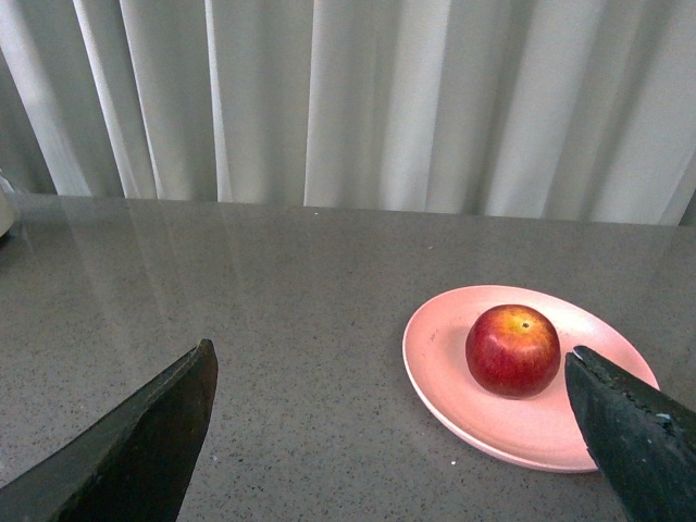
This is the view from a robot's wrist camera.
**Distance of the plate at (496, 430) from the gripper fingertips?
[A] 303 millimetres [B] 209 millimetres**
[A] 303 millimetres

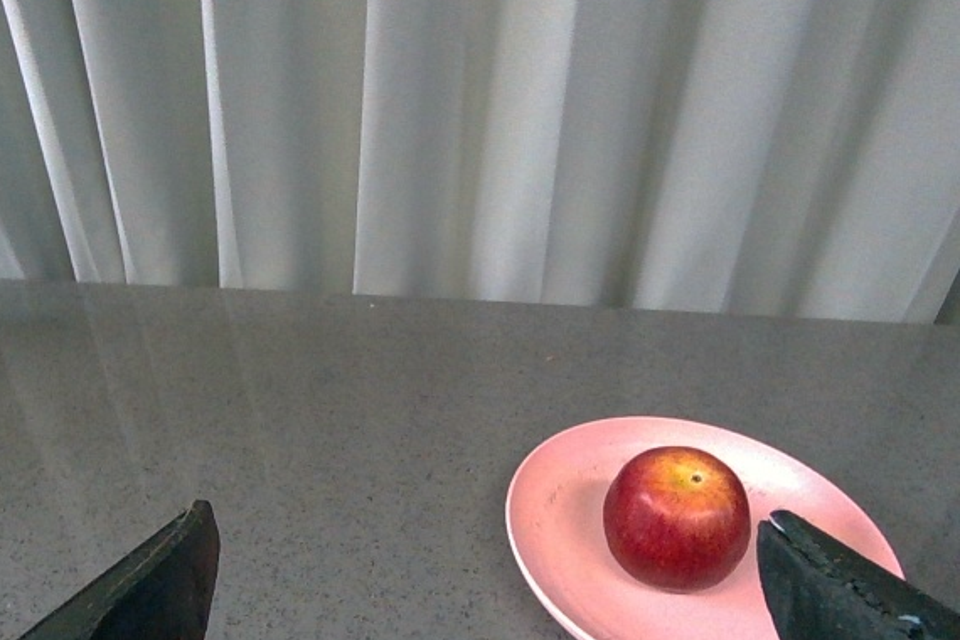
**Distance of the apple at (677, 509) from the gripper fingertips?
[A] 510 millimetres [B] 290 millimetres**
[B] 290 millimetres

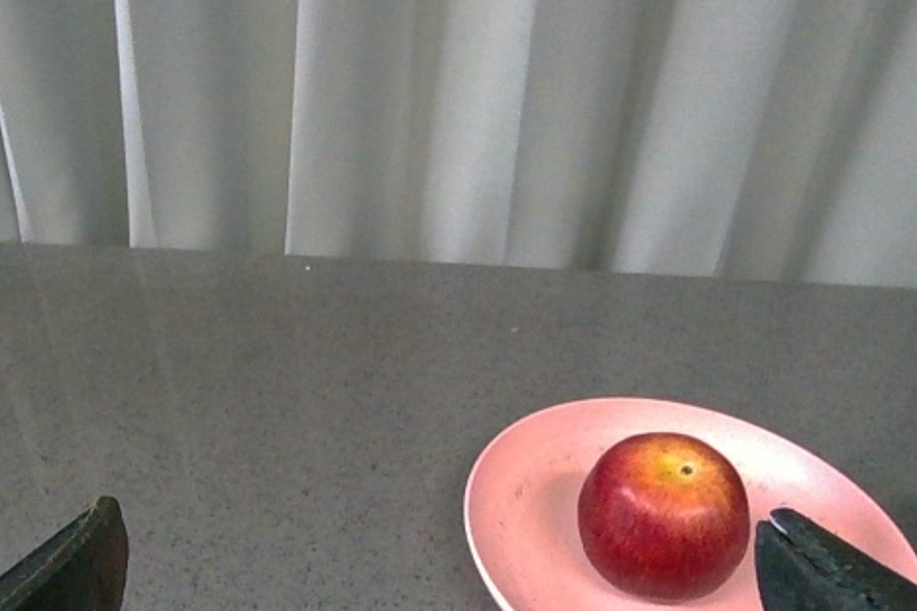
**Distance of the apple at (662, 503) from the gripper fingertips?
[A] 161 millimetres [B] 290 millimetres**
[B] 290 millimetres

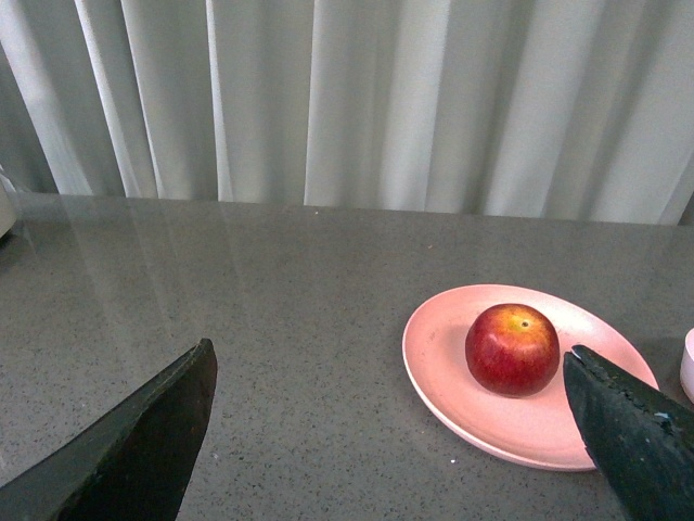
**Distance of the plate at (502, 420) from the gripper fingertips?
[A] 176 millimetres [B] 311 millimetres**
[B] 311 millimetres

